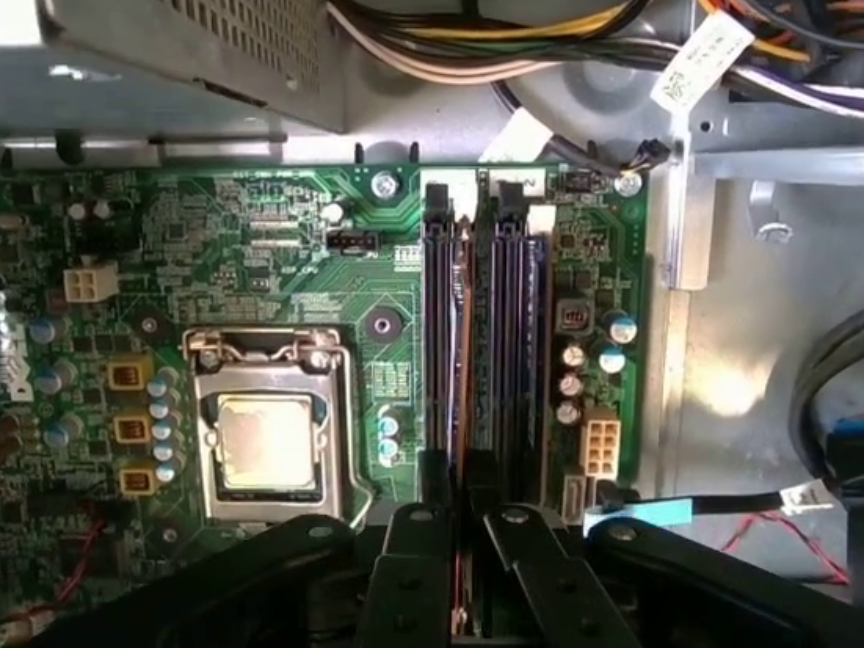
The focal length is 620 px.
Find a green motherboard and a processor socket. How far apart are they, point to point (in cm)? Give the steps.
Green motherboard: at (80, 298), depth: about 18.6 cm
Processor socket: at (272, 386), depth: about 19.6 cm
Difference in the image plane: about 6.2 cm
Depth difference = 19.6 - 18.6 = 1.0 cm
Total distance = sqrt(difference in the image plane^2 + depth difference^2) = sqrt(6.2^2 + 1.0^2) = 6.3 cm
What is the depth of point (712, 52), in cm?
15.1
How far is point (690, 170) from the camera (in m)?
0.186
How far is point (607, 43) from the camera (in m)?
0.175
